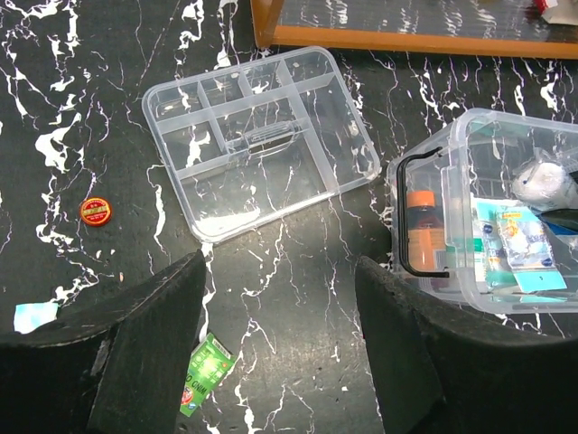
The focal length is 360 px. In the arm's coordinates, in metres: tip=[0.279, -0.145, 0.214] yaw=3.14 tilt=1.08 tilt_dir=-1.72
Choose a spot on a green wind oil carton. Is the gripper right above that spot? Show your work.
Green wind oil carton: at (211, 362)
Going straight down, the gripper lands at: (227, 277)
Offset right in the image ~ -0.013 m
Offset up in the image ~ -0.072 m
Image right, in the arm's axes = (cos(yaw), sin(yaw)) = (cos(3.14), sin(3.14)) = (-1.000, 0.002)
Image up, in the arm's axes = (-sin(yaw), cos(yaw)) = (-0.002, -1.000)
Move = offset right * image right + offset up * image up = -0.013 * (-1.000, 0.002) + (-0.072) * (-0.002, -1.000) = (0.013, 0.072) m
New position = tip + move = (0.279, -0.145) + (0.013, 0.072) = (0.292, -0.073) m
Length of the move = sqrt(0.013**2 + 0.072**2) = 0.073 m
Lined up (within 0.02 m)? 0.073 >= 0.02, so no
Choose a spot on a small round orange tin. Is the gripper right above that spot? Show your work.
Small round orange tin: at (95, 208)
Going straight down, the gripper lands at: (227, 277)
Offset right in the image ~ -0.119 m
Offset up in the image ~ 0.059 m
Image right, in the arm's axes = (cos(yaw), sin(yaw)) = (cos(3.14), sin(3.14)) = (-1.000, 0.002)
Image up, in the arm's axes = (-sin(yaw), cos(yaw)) = (-0.002, -1.000)
Move = offset right * image right + offset up * image up = -0.119 * (-1.000, 0.002) + 0.059 * (-0.002, -1.000) = (0.119, -0.059) m
New position = tip + move = (0.279, -0.145) + (0.119, -0.059) = (0.398, -0.204) m
Length of the move = sqrt(0.119**2 + (-0.059)**2) = 0.133 m
Lined up (within 0.02 m)? 0.133 >= 0.02, so no
